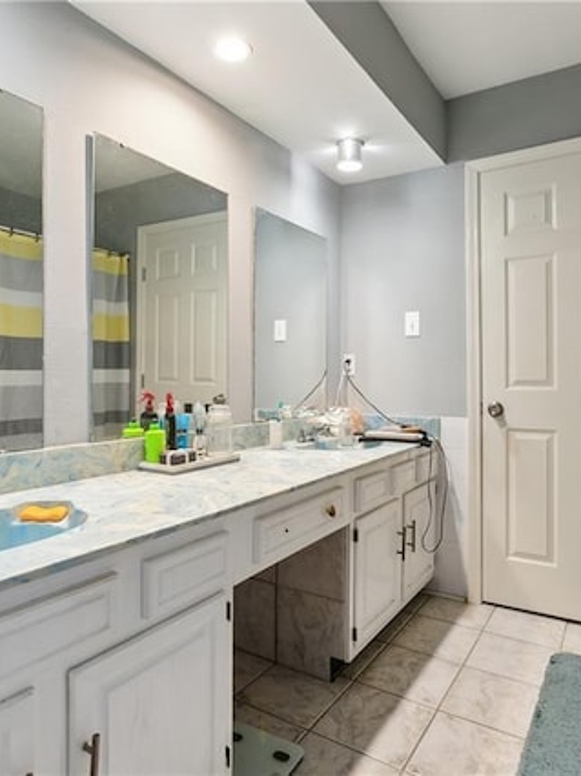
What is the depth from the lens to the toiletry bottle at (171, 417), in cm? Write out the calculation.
Edges: (169, 392), (171, 450)
Physical size across the view: about 18.9 cm
Size in pixels = sqrt((171 - 169)^2 + (450 - 392)^2) = 58 px
Focal length: about 520 px
Distance from the camera = focal length * physical size / size in pixels = 520 * 18.9 / 58 = 169.4 cm
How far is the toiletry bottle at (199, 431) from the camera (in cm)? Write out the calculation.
Edges: (200, 402), (200, 453)
Physical size across the view: about 17.5 cm
Size in pixels = 453 - 402 = 51 px
Distance from the camera = focal length * physical size / size in pixels = 520 * 17.5 / 51 = 178.4 cm
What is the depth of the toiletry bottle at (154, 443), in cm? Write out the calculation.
Edges: (154, 422), (155, 463)
Physical size across the view: about 12.9 cm
Size in pixels = sqrt((155 - 154)^2 + (463 - 422)^2) = 41 px
Distance from the camera = focal length * physical size / size in pixels = 520 * 12.9 / 41 = 163.6 cm
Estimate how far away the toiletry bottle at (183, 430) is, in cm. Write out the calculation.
Edges: (184, 412), (184, 448)
Physical size across the view: about 12.2 cm
Size in pixels = 448 - 412 = 36 px
Distance from the camera = focal length * physical size / size in pixels = 520 * 12.2 / 36 = 176.2 cm
